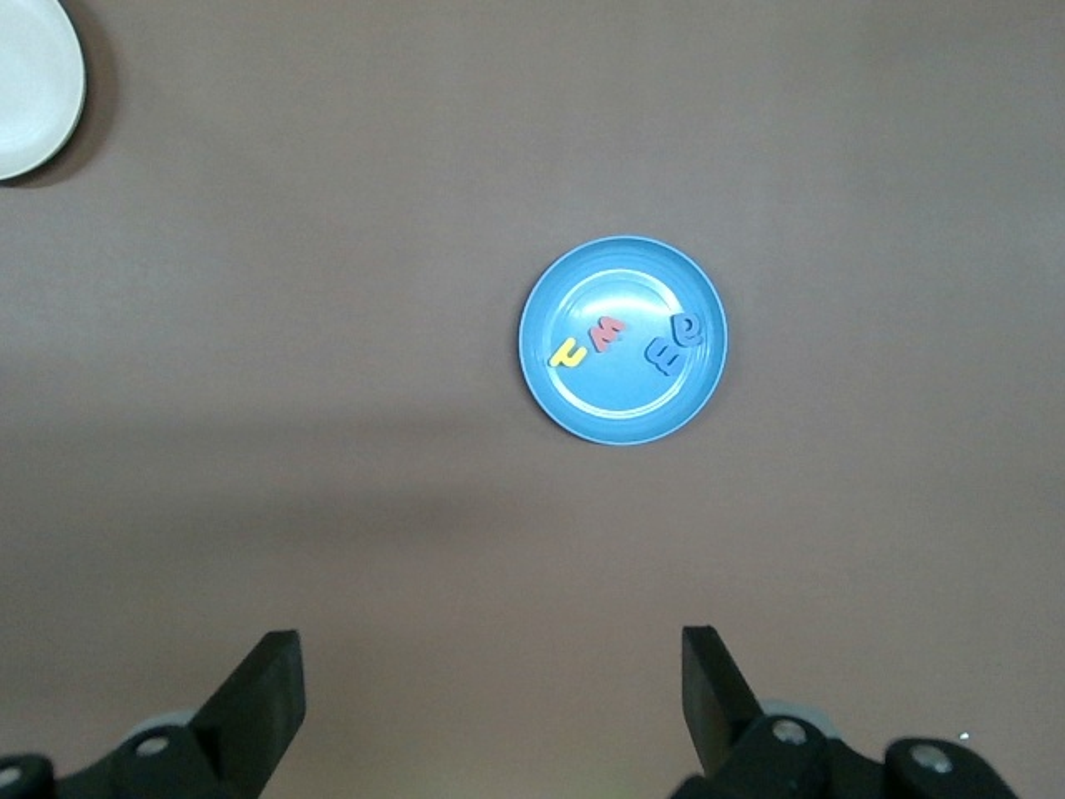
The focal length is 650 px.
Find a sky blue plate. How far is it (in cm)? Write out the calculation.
Location: (623, 333)
Edges: (520, 340), (726, 340)
Size in the image = 726 - 520 = 206 px
True size ≈ 19.6 cm
Depth = focal length * true size / size in the image = 650 * 19.6 / 206 = 61.8 cm
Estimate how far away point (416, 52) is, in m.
0.60
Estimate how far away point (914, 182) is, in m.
0.62
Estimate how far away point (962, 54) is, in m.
0.61
